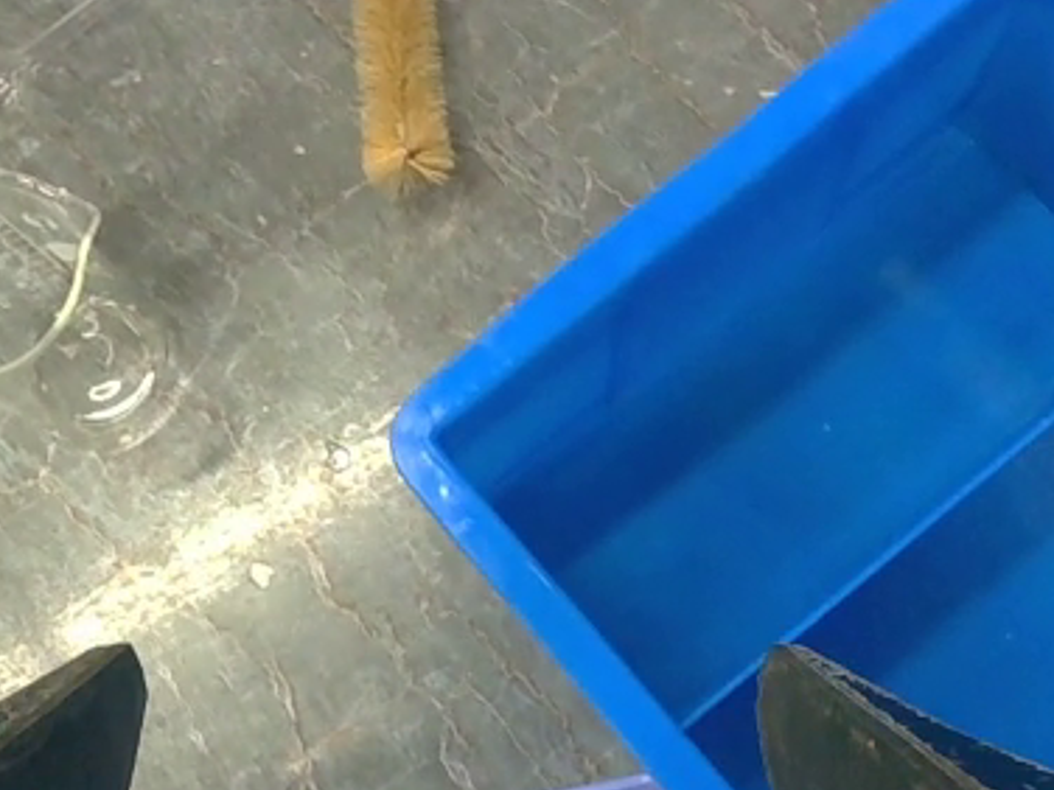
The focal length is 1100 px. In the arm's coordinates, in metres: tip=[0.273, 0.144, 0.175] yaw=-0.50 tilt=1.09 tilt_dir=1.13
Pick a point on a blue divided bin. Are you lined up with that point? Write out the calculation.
Blue divided bin: pixel (954, 382)
Spot straight below the gripper: (517, 733)
Gap right in the image ≈ 0.123 m
Gap up in the image ≈ 0.094 m
Image right, in the arm's axes = (cos(yaw), sin(yaw)) = (cos(-0.50), sin(-0.50)) = (0.878, -0.479)
Image up, in the arm's axes = (-sin(yaw), cos(yaw)) = (0.479, 0.878)
Move = gap right × image right + gap up × image up = 0.123 × (0.878, -0.479) + 0.094 × (0.479, 0.878) = (0.153, 0.024) m
New position = tip + move = (0.273, 0.144) + (0.153, 0.024) = (0.426, 0.168) m
Length of the move = √(0.153² + 0.024²) = 0.155 m
Lined up (within 0.02 m)? 0.155 ≥ 0.02, so no
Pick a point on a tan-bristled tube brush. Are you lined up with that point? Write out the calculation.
Tan-bristled tube brush: pixel (405, 149)
Spot straight below the gripper: (517, 733)
Gap right in the image ≈ -0.027 m
Gap up in the image ≈ 0.165 m
Image right, in the arm's axes = (cos(yaw), sin(yaw)) = (cos(-0.50), sin(-0.50)) = (0.878, -0.479)
Image up, in the arm's axes = (-sin(yaw), cos(yaw)) = (0.479, 0.878)
Move = gap right × image right + gap up × image up = -0.027 × (0.878, -0.479) + 0.165 × (0.479, 0.878) = (0.055, 0.158) m
New position = tip + move = (0.273, 0.144) + (0.055, 0.158) = (0.328, 0.302) m
Length of the move = √(0.055² + 0.158²) = 0.167 m
Lined up (within 0.02 m)? 0.167 ≥ 0.02, so no
